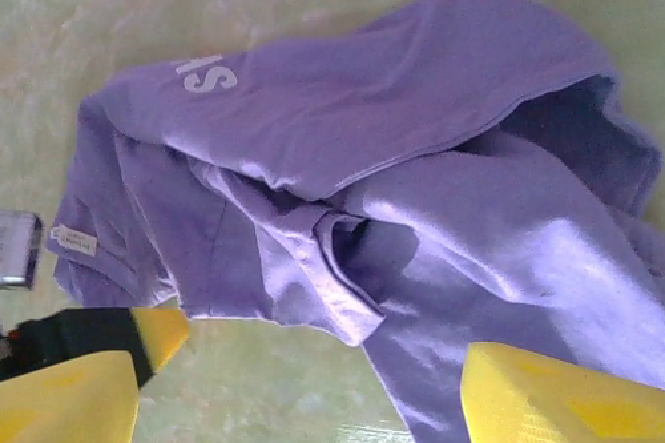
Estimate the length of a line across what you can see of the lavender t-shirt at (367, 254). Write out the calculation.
Physical size ≈ 23.4 cm
Edge pixels: (314, 40), (412, 437)
Size in the image = √((412 - 314)² + (437 - 40)²) = 409 px
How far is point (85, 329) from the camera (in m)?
0.25
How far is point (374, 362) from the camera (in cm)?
30.3
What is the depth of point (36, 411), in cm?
7.0
